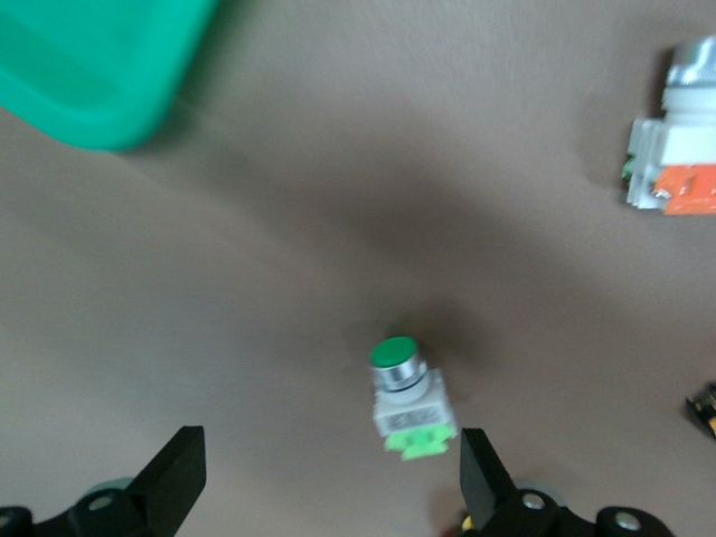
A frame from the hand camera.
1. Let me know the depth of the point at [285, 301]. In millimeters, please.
231
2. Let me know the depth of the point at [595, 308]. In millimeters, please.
217
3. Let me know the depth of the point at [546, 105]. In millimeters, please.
181
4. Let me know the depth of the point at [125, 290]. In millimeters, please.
236
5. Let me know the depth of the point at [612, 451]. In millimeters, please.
255
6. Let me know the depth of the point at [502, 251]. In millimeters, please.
209
